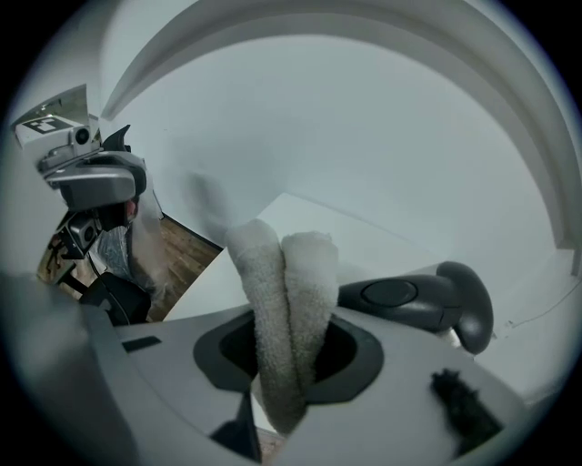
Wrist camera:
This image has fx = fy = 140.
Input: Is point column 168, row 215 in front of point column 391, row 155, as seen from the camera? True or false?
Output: False.
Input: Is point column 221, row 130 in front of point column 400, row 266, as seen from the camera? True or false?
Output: False.
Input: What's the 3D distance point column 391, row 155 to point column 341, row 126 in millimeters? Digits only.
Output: 167
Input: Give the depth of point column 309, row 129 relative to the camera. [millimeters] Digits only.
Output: 369
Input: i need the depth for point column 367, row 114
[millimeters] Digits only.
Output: 277
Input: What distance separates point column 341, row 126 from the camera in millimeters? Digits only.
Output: 328
